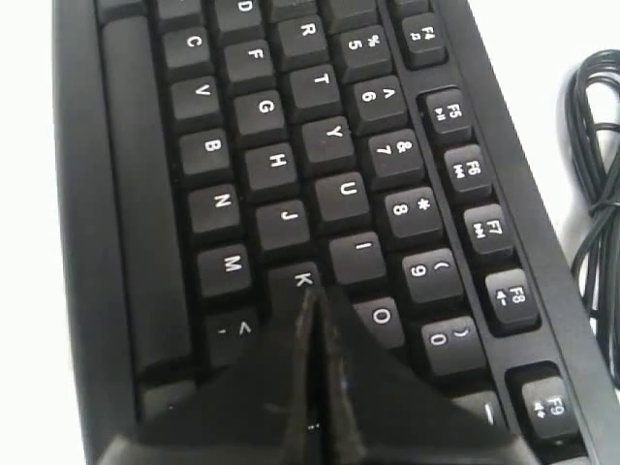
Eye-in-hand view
**Question:** Straight-line distance, point (76, 269) to the keyboard located at (261, 116)?
**Answer:** ~2.8 inches.

**Question:** Is point (111, 76) nearer the camera than point (542, 318), or is it the reverse?
**Answer:** Point (542, 318).

**Question:** how far is point (542, 318) from point (111, 76) in real life
**Answer:** ~5.9 inches.

**Question:** Say the depth of point (613, 181).
**Answer:** ~6.0 inches.

**Question:** Quick check: how far is point (246, 291) from point (571, 418)?
**Answer:** ~3.5 inches.

**Question:** Say how far point (136, 357) is from point (613, 181).
**Answer:** ~6.1 inches.

